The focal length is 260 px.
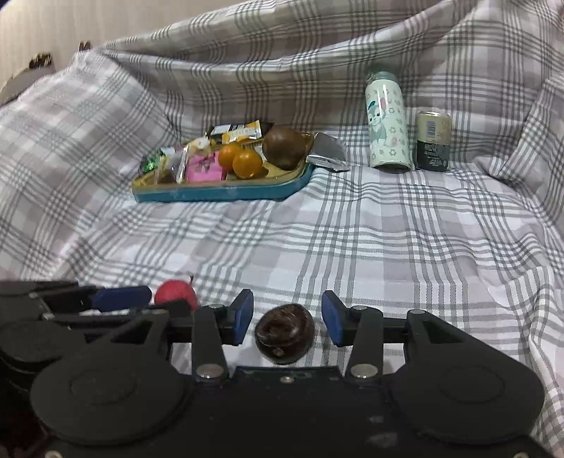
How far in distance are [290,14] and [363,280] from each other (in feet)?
1.410

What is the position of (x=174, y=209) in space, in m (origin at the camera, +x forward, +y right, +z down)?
(0.361, -0.168, -0.034)

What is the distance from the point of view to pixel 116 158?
0.417 meters

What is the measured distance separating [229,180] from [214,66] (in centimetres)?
26.0

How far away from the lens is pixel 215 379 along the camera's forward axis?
54 millimetres

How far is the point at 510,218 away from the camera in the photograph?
244 millimetres

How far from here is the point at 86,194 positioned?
0.364 m

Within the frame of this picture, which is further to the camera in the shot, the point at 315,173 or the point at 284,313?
the point at 315,173

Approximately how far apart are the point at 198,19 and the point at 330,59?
273 millimetres

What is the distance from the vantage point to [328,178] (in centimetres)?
35.0

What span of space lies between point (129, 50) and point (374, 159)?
1.952 ft

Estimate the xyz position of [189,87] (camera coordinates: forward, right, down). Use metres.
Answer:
(0.465, -0.208, -0.304)

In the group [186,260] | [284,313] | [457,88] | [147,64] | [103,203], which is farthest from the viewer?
[147,64]

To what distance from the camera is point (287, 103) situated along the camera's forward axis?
1.560ft

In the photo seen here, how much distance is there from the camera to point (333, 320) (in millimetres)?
105

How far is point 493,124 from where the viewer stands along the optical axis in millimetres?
298

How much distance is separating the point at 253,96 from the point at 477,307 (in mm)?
506

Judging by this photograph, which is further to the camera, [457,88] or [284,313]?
[457,88]

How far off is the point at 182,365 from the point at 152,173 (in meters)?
0.345

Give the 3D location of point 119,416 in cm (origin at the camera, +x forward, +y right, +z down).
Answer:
(3.4, -3.4, 3.7)

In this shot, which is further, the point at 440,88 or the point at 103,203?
the point at 103,203

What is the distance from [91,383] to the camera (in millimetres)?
41

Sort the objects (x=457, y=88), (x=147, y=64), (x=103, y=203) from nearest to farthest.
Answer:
(x=457, y=88)
(x=103, y=203)
(x=147, y=64)
